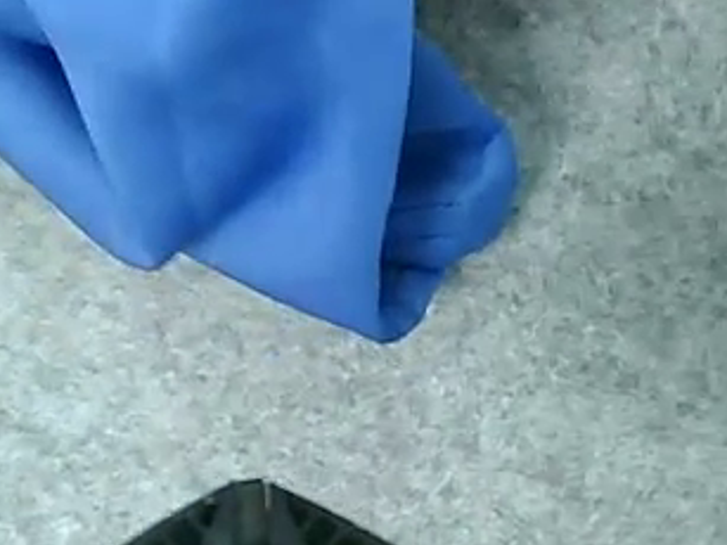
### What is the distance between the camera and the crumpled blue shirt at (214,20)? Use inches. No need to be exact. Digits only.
7

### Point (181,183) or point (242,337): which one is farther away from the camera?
point (242,337)

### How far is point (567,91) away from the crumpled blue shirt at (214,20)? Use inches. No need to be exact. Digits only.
4

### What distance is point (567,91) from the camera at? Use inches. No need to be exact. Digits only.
9

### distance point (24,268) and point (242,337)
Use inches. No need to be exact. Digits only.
2

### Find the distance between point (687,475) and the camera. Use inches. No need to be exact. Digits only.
10

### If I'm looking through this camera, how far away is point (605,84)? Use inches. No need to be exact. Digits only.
9

